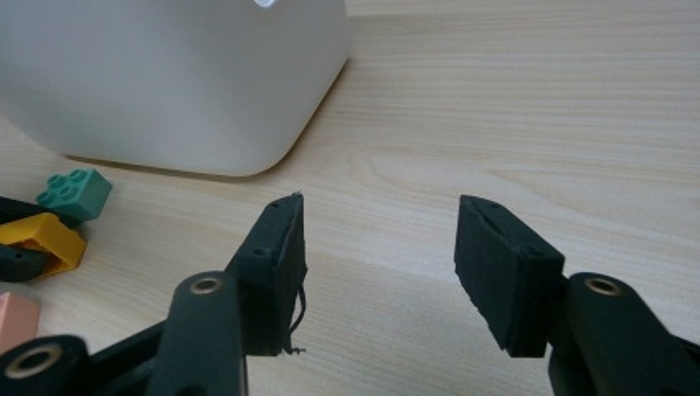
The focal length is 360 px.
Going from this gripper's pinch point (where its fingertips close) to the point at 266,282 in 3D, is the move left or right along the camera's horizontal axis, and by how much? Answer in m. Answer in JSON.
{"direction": "left", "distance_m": 0.025}

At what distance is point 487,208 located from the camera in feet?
0.296

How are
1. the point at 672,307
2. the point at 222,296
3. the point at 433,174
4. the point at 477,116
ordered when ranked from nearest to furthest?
1. the point at 222,296
2. the point at 672,307
3. the point at 433,174
4. the point at 477,116

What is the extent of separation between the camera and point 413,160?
209mm

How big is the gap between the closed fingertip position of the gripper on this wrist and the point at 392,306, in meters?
0.059

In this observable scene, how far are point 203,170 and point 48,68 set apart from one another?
0.093 m

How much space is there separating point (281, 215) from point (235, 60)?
114mm

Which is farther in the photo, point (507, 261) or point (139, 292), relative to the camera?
point (139, 292)

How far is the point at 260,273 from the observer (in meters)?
0.071

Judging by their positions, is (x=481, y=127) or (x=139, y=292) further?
(x=481, y=127)

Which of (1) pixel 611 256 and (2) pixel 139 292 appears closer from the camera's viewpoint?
(1) pixel 611 256

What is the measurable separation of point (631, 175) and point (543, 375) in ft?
0.359

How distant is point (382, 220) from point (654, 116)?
158 mm

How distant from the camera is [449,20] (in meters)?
0.307

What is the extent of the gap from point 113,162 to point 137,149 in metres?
0.070

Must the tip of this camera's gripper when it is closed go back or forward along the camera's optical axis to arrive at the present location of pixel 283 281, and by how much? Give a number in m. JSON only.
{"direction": "back", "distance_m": 0.037}

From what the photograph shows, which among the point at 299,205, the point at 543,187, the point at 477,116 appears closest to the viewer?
the point at 299,205

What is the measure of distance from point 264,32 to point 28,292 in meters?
0.203

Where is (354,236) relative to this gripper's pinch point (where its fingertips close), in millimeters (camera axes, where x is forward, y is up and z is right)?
(71, -11, -6)

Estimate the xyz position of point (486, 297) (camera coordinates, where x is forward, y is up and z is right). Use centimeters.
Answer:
(8.4, -2.3, 3.2)

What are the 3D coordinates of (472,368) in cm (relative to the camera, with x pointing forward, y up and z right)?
(13.3, -6.4, 4.7)

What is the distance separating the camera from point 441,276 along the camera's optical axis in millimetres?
159

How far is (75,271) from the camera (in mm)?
211

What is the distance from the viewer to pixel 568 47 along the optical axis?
0.247m

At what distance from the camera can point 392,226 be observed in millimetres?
182

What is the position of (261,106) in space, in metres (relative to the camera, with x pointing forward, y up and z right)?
(0.193, 0.050, -0.047)

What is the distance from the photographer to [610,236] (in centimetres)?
15.4
